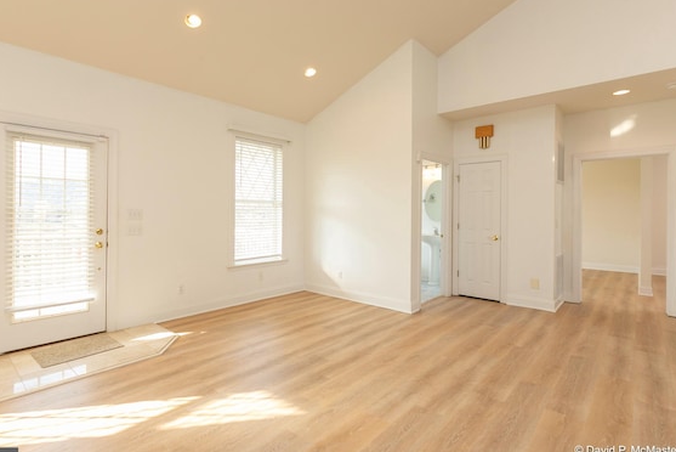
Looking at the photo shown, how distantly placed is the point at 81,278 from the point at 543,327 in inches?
195

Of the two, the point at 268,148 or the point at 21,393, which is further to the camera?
the point at 268,148

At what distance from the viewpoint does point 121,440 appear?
204 centimetres

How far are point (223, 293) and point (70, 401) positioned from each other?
2.48 meters

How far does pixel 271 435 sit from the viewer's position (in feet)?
7.01

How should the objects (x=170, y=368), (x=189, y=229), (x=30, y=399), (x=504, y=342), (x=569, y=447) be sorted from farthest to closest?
(x=189, y=229), (x=504, y=342), (x=170, y=368), (x=30, y=399), (x=569, y=447)

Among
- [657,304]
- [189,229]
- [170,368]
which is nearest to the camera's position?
[170,368]

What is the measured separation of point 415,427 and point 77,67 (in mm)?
4304

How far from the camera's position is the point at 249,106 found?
4.99 m

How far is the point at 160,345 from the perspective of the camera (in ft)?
11.3

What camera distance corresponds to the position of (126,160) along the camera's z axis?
3.86 metres

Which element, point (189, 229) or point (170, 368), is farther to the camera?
point (189, 229)

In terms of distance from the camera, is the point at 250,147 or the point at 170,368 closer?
the point at 170,368

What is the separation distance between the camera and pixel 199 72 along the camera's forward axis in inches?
162

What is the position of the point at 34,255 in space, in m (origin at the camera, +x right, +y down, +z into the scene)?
(-2.84, 0.28, 3.31)

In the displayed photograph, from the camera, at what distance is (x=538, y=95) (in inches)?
175

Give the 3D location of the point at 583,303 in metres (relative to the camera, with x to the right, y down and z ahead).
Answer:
(3.49, 1.09, 5.42)

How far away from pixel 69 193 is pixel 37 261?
70 cm

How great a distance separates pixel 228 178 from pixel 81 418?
126 inches

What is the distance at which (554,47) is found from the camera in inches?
168

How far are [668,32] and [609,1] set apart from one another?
66cm

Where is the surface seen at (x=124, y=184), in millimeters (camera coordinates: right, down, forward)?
(-2319, -456, 3850)

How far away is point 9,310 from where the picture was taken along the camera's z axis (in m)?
3.17
